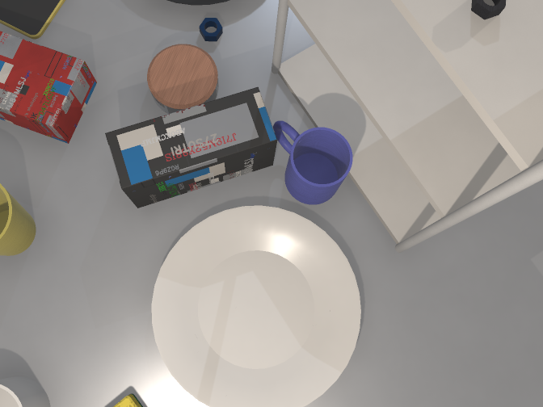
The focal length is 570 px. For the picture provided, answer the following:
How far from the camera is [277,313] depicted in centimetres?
65.3

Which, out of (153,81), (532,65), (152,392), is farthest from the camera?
(153,81)

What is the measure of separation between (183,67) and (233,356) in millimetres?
344

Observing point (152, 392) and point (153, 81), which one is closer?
point (152, 392)

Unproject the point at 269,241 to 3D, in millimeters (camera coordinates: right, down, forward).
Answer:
(-2, 44, 667)

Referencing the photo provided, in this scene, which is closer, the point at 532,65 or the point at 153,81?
the point at 532,65

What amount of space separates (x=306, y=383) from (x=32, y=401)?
28.7cm

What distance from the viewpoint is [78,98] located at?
672mm

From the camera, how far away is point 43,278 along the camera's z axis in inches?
25.70

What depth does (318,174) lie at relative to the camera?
0.693 m

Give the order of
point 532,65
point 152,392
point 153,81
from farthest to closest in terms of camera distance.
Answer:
1. point 153,81
2. point 152,392
3. point 532,65

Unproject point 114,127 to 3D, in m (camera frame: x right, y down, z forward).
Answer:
(-0.193, -0.094, 0.698)

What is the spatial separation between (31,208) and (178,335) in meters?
0.233

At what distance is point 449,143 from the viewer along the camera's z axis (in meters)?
0.537

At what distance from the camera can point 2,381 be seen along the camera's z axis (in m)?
0.569

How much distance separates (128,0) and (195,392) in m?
0.494

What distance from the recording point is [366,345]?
654 mm

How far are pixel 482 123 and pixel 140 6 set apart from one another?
17.88 inches

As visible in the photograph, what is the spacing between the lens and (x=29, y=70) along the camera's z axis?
64.5 centimetres

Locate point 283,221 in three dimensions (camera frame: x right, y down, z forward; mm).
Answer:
(14, 21, 662)

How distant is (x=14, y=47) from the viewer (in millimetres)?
650

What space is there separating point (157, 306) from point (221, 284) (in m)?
0.076
